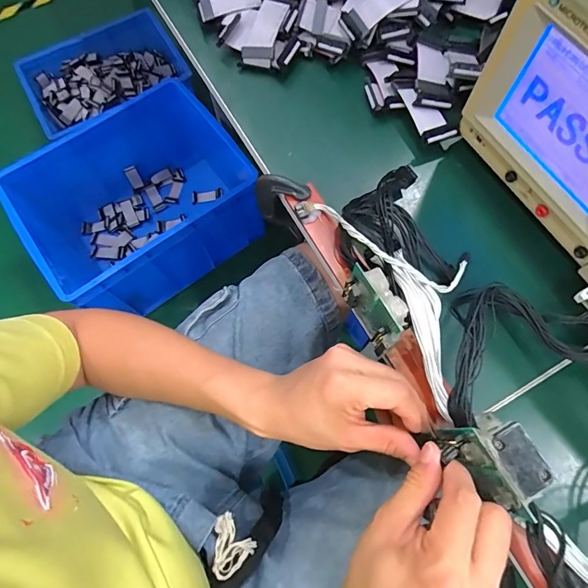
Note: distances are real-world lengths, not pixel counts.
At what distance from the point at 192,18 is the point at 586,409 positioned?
0.598 meters

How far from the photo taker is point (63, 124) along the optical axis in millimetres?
1346

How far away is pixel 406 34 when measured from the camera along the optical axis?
0.448 m

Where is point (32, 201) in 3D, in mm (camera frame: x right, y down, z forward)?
(-699, -248, 1065)

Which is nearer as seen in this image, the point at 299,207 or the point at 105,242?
the point at 299,207

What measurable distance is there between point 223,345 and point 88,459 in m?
0.176

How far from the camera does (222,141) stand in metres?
1.197

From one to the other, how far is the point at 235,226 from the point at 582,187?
0.841 m

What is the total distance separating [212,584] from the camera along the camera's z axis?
388 millimetres

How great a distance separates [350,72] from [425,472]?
0.424 m

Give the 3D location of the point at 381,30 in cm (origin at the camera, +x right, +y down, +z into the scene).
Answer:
(9.7, -29.2, 44.0)

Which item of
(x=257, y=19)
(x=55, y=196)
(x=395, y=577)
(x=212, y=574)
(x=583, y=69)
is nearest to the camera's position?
(x=395, y=577)

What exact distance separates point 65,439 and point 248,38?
0.493 metres

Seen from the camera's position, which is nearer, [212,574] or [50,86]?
[212,574]

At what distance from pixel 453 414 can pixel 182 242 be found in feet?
2.667

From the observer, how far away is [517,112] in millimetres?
342

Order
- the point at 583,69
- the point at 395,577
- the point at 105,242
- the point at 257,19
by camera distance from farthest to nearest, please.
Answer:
the point at 105,242 → the point at 257,19 → the point at 583,69 → the point at 395,577

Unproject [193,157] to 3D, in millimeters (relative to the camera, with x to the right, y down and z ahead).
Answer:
(-337, -456, 1330)

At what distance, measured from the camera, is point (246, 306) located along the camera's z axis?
456 mm

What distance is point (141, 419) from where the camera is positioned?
1.390ft

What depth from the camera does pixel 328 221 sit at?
1.318 feet

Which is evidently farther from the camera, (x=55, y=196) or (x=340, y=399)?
(x=55, y=196)

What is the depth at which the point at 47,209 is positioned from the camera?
1.108 meters
